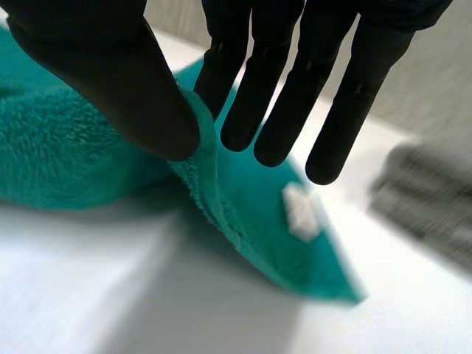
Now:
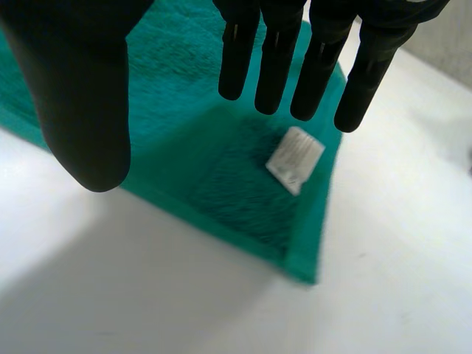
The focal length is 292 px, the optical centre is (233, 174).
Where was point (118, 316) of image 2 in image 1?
out of view
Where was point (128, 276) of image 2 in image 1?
out of view
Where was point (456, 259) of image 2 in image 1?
[348, 324]
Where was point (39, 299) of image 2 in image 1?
out of view
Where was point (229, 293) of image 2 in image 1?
out of view
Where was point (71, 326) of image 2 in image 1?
out of view
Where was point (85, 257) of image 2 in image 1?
out of view
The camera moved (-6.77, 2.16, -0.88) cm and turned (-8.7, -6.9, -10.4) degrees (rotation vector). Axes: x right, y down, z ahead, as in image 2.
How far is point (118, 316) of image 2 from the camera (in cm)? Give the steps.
Same point in image 1: out of view, so can't triangulate
Estimated depth ≈ 9.8 cm
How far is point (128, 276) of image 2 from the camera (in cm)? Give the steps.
Same point in image 1: out of view, so can't triangulate
Estimated depth ≈ 10.7 cm
